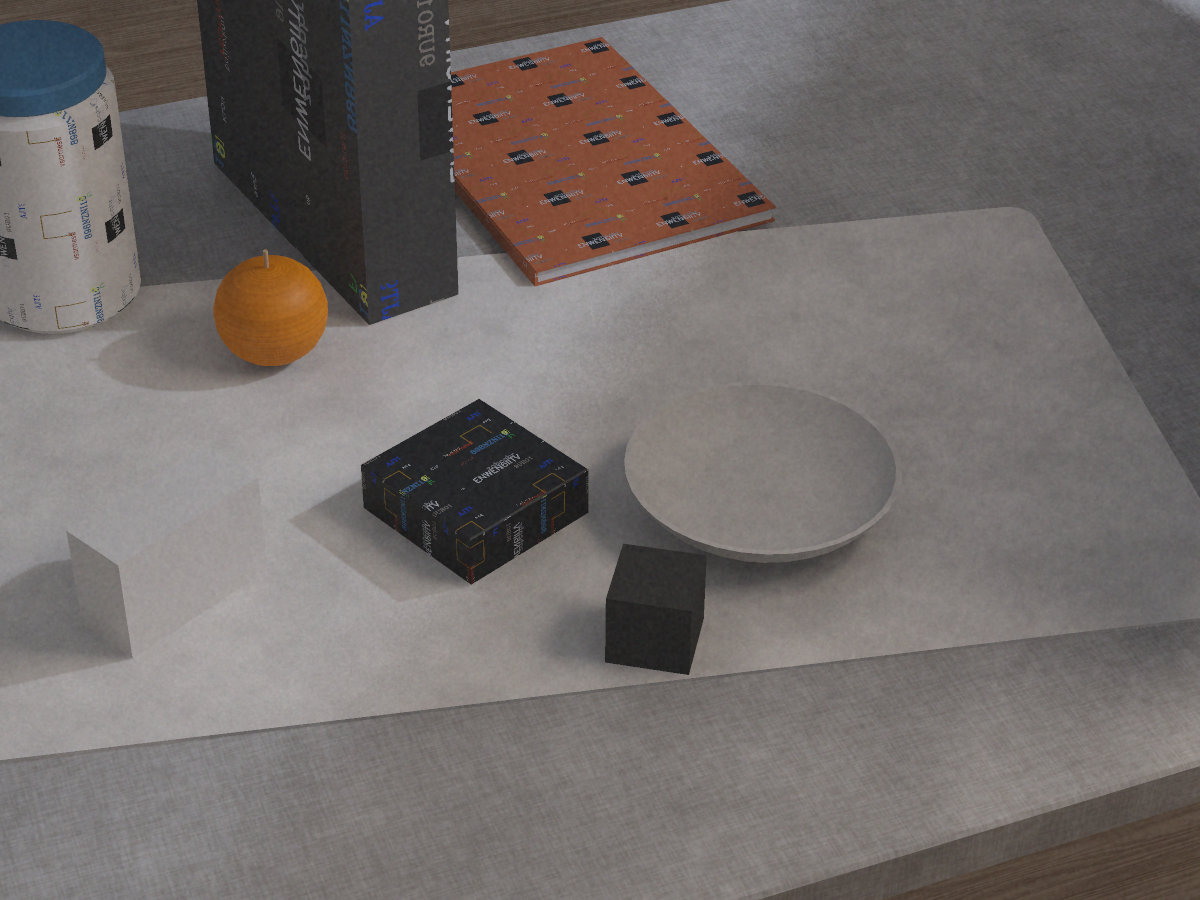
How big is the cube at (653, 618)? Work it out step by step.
Real span ~ 5.5 cm
Edge pixels: (646, 668), (663, 549)
Span in the image = sqrt((663 - 646)**2 + (668 - 549)**2) = 120 px
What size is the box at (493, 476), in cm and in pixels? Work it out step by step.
Real span ~ 8.4 cm
Edge pixels: (401, 533), (547, 444)
Span in the image = sqrt((547 - 401)**2 + (533 - 444)**2) = 171 px
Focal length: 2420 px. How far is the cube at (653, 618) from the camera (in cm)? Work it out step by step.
Depth = focal length * real span / span in the image = 2420 * 5.5 / 120 = 110.9 cm
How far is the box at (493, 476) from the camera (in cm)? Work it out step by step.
Depth = focal length * real span / span in the image = 2420 * 8.4 / 171 = 118.9 cm
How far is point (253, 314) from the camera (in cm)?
124.6
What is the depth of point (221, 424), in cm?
124.3
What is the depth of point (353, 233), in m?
1.29
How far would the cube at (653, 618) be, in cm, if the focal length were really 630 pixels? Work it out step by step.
Depth = focal length * real span / span in the image = 630 * 5.5 / 120 = 28.9 cm
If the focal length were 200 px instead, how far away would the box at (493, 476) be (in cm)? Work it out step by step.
Depth = focal length * real span / span in the image = 200 * 8.4 / 171 = 9.8 cm
